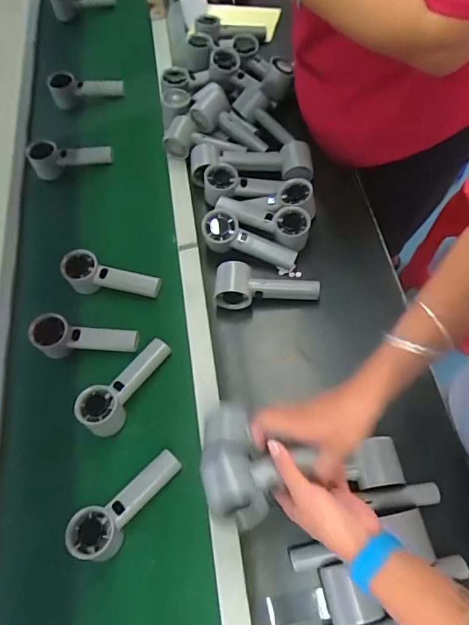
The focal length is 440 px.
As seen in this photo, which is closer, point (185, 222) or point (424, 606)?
point (424, 606)

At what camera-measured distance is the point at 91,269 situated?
2.317ft

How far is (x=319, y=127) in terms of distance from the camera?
0.763 metres

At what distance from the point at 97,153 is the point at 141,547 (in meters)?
0.699

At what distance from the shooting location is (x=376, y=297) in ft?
2.258

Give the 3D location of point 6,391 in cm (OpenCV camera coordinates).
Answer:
(-40.8, 14.1, 78.3)

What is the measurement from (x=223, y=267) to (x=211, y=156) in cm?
21.2

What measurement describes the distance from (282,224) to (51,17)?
82.6 cm

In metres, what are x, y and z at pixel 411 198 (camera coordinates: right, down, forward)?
(0.337, -0.217, 0.830)

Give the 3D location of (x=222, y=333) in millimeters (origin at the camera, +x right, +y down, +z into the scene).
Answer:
(-19, 34, 692)

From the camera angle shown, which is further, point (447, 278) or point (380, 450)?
point (380, 450)

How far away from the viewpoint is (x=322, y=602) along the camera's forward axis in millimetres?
512

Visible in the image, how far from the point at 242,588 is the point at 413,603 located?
0.817 ft

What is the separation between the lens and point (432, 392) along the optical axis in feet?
2.023

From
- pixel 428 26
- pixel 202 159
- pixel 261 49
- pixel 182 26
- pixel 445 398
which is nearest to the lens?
pixel 428 26

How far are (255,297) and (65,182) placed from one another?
480mm

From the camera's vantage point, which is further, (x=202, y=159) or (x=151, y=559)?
(x=202, y=159)

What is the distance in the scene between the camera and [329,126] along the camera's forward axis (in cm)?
74.5

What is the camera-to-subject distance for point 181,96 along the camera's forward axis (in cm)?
82.3

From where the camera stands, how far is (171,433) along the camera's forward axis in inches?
29.26

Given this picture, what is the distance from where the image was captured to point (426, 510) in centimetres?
52.5

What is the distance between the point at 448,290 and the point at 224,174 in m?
0.461

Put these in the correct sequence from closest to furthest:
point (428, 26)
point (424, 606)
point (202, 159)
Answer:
1. point (424, 606)
2. point (428, 26)
3. point (202, 159)
